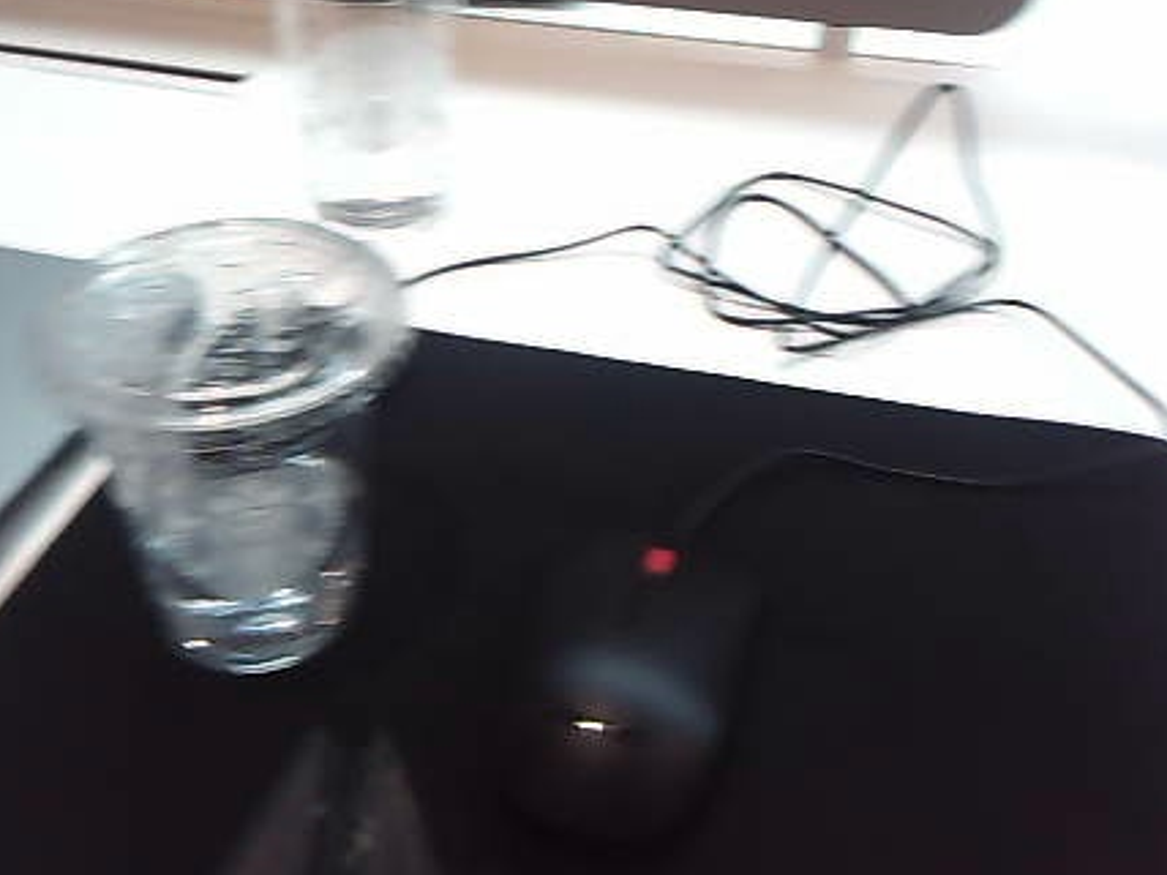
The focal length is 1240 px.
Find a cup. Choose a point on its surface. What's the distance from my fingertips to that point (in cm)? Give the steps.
Where the fingertips would meet: pixel (355, 789), depth ≈ 9.6 cm
Cup: pixel (222, 352), depth ≈ 30.4 cm
Ahead = object depth - fingertip depth = 30.4 - 9.6 = 20.8 cm
Right of the fingertips ≈ -5.2 cm
Down from the fingertips ≈ -2.6 cm
Total distance = √(ahead² + right² + down²) = √(20.8² + (-5.2)² + (-2.6)²) = 21.6 cm
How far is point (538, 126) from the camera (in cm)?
66.3
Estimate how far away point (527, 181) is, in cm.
61.0
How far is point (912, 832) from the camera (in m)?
0.311
